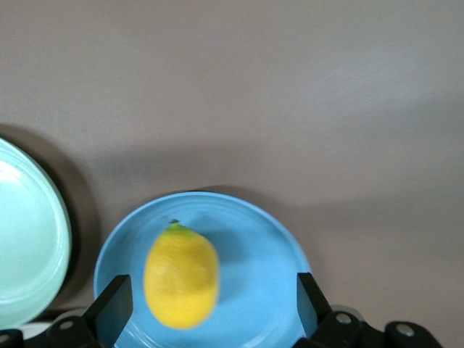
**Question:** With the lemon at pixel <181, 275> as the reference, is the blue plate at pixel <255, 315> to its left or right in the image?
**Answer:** Right.

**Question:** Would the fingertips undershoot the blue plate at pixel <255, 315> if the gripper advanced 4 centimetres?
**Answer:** Yes.

